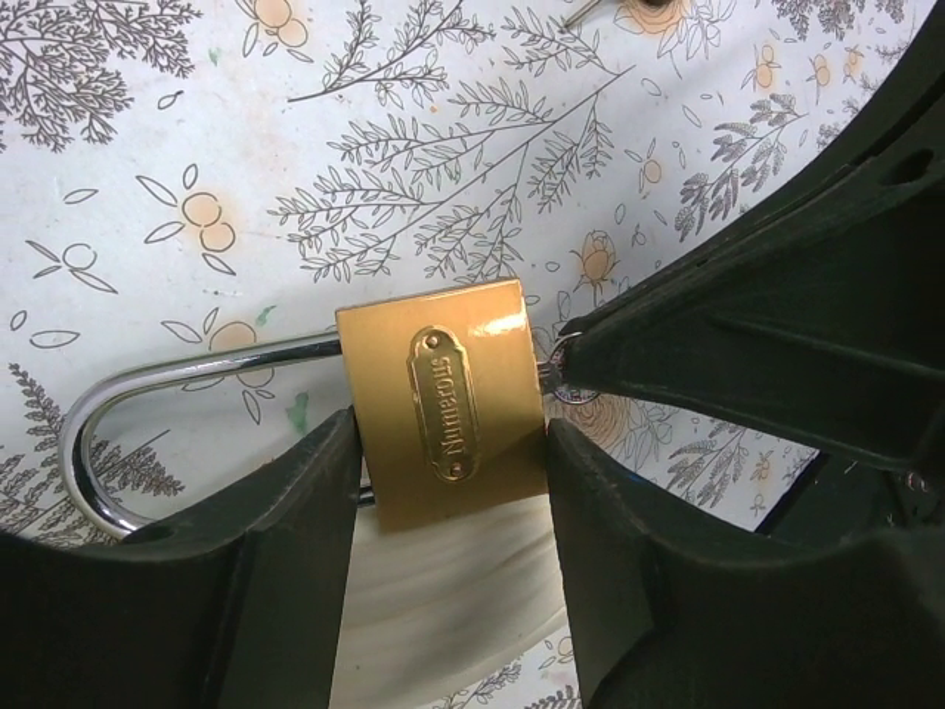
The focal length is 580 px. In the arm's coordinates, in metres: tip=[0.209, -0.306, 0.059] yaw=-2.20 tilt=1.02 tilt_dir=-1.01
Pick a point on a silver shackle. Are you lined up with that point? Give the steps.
Silver shackle: at (76, 436)
Spot straight below the gripper: (455, 429)
Error right in the picture ≈ -0.085 m
Error up in the picture ≈ -0.002 m
Picture right, in the arm's axes = (cos(yaw), sin(yaw)) = (cos(-2.20), sin(-2.20)) = (-0.589, -0.808)
Picture up, in the arm's axes = (-sin(yaw), cos(yaw)) = (0.808, -0.589)
Move = error right × picture right + error up × picture up = -0.085 × (-0.589, -0.808) + (-0.002) × (0.808, -0.589) = (0.048, 0.070) m
Goal = tip + move = (0.209, -0.306) + (0.048, 0.070) = (0.257, -0.236) m
Distance to move = √(0.048² + 0.070²) = 0.085 m
Lined up (within 0.02 m)? 0.085 ≥ 0.02, so no
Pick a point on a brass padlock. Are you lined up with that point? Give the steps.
Brass padlock: at (440, 387)
Spot straight below the gripper: (455, 429)
Error right in the picture ≈ -0.009 m
Error up in the picture ≈ 0.011 m
Picture right, in the arm's axes = (cos(yaw), sin(yaw)) = (cos(-2.20), sin(-2.20)) = (-0.589, -0.808)
Picture up, in the arm's axes = (-sin(yaw), cos(yaw)) = (0.808, -0.589)
Move = error right × picture right + error up × picture up = -0.009 × (-0.589, -0.808) + 0.011 × (0.808, -0.589) = (0.014, 0.001) m
Goal = tip + move = (0.209, -0.306) + (0.014, 0.001) = (0.223, -0.305) m
Distance to move = √(0.014² + 0.001²) = 0.014 m
Lined up (within 0.02 m)? 0.014 < 0.02, so yes
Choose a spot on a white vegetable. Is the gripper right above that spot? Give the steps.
White vegetable: at (445, 593)
Spot straight below the gripper: (455, 429)
Error right in the picture ≈ 0.007 m
Error up in the picture ≈ -0.049 m
Picture right, in the arm's axes = (cos(yaw), sin(yaw)) = (cos(-2.20), sin(-2.20)) = (-0.589, -0.808)
Picture up, in the arm's axes = (-sin(yaw), cos(yaw)) = (0.808, -0.589)
Move = error right × picture right + error up × picture up = 0.007 × (-0.589, -0.808) + (-0.049) × (0.808, -0.589) = (-0.044, 0.023) m
Goal = tip + move = (0.209, -0.306) + (-0.044, 0.023) = (0.165, -0.283) m
Distance to move = √((-0.044)² + 0.023²) = 0.050 m
Lined up (within 0.02 m)? 0.050 ≥ 0.02, so no
